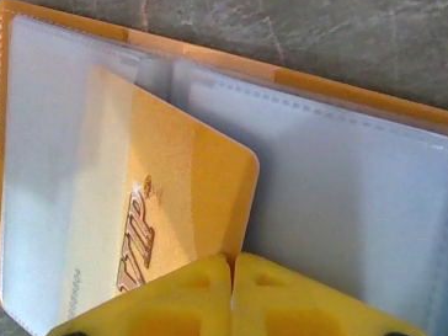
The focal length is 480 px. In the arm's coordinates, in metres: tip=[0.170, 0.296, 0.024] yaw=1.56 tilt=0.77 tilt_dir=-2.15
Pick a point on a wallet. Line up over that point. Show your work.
Wallet: at (417, 208)
Where the gripper would land: (265, 265)
Error right in the picture ≈ 0.034 m
Error up in the picture ≈ 0.020 m
Picture right, in the arm's axes = (cos(yaw), sin(yaw)) = (cos(1.56), sin(1.56)) = (0.011, 1.000)
Picture up, in the arm's axes = (-sin(yaw), cos(yaw)) = (-1.000, 0.011)
Move = error right · picture right + error up · picture up = 0.034 · (0.011, 1.000) + 0.020 · (-1.000, 0.011) = (-0.020, 0.034) m
Target = tip + move = (0.170, 0.296) + (-0.020, 0.034) = (0.150, 0.330) m
Distance to move = √((-0.020)² + 0.034²) = 0.039 m
Lined up to begin with (within 0.02 m)? 0.039 ≥ 0.02, so no
